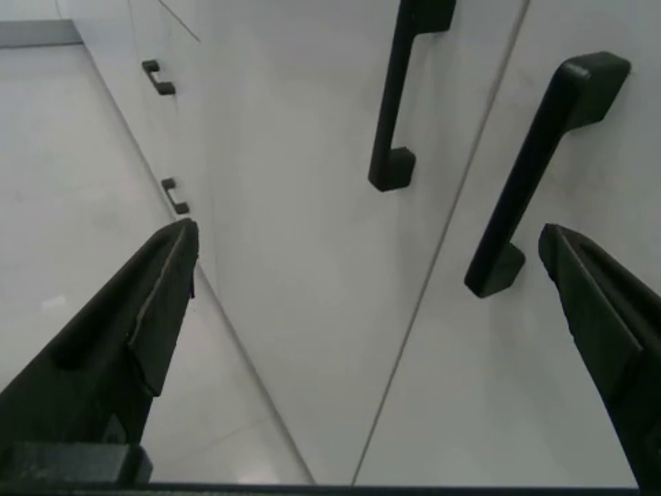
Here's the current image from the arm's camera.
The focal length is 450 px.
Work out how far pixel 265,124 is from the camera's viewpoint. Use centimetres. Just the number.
40.8
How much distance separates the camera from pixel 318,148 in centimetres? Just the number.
33.6
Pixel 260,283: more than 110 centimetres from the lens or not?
no
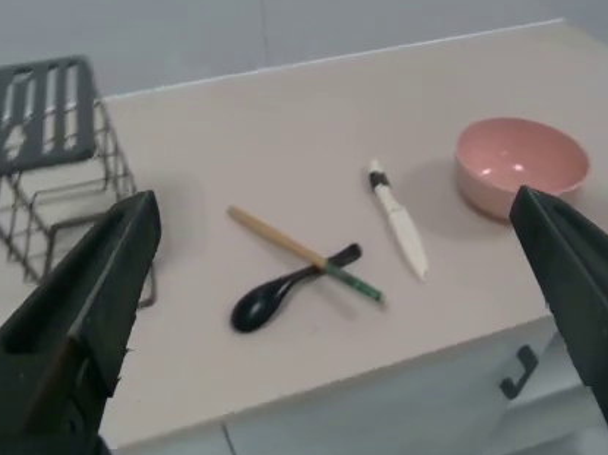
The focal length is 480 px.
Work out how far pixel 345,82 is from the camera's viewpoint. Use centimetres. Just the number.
81.4
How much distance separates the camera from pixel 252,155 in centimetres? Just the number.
66.6
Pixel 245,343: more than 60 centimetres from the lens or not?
no
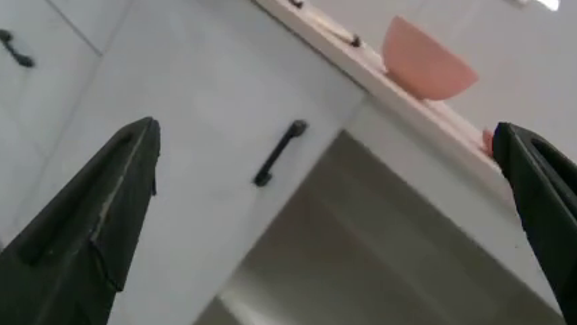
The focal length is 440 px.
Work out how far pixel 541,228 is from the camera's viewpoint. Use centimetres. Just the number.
10.0
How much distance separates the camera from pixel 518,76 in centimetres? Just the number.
94.6
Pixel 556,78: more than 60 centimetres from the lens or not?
yes
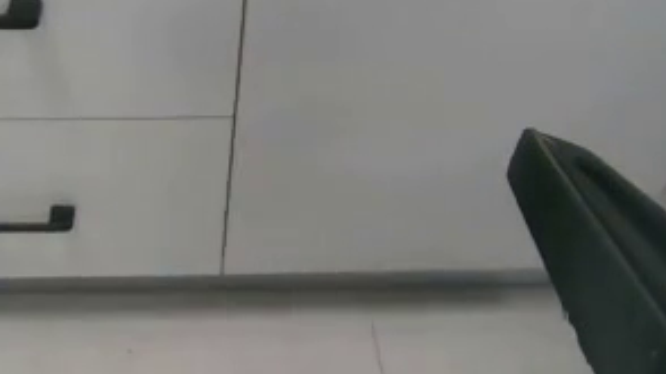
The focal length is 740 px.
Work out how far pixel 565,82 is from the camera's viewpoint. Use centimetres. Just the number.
60.1
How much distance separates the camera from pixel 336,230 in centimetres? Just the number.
70.0
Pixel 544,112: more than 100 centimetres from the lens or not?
no
